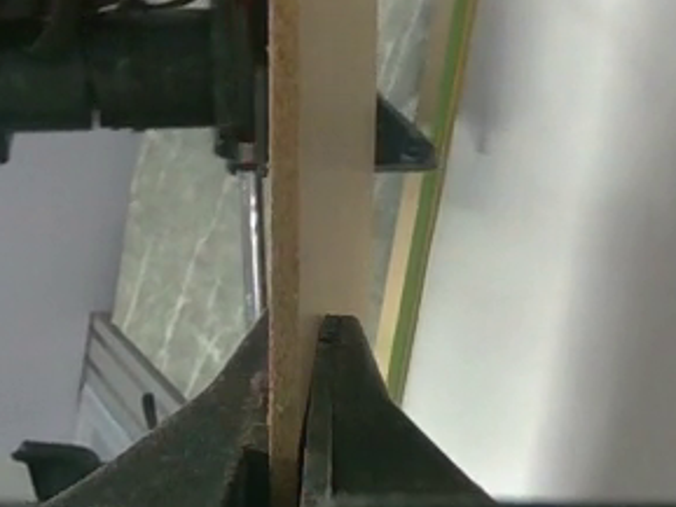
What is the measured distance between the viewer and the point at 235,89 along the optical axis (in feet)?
1.46

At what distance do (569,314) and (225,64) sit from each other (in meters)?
0.19

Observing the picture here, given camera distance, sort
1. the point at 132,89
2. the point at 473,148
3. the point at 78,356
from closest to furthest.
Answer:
the point at 132,89, the point at 473,148, the point at 78,356

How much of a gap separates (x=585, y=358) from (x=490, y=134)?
0.12m

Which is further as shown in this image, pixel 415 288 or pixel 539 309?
pixel 415 288

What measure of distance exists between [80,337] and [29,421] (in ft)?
0.30

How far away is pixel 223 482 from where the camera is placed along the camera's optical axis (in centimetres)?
8.4

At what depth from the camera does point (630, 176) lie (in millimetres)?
421

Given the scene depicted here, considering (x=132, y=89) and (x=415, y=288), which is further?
(x=415, y=288)

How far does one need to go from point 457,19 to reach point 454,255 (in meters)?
0.12

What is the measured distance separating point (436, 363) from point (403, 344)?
2.3cm

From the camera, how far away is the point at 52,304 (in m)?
0.94

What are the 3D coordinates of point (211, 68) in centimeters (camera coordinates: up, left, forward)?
(8.3, 5.6, 45.1)

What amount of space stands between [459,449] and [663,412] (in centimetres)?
13.0

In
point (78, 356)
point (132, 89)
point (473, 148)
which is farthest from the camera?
point (78, 356)

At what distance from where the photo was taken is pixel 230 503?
0.260 feet

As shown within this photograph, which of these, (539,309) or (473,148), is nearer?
(539,309)

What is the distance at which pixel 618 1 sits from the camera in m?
0.43

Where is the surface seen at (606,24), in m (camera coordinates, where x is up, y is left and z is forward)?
(0.099, -0.117, 0.433)

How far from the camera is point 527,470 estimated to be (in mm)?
468

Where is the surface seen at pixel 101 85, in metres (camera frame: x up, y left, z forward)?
(0.074, 0.104, 0.445)

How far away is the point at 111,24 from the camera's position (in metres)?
0.44

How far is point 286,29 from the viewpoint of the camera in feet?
0.35
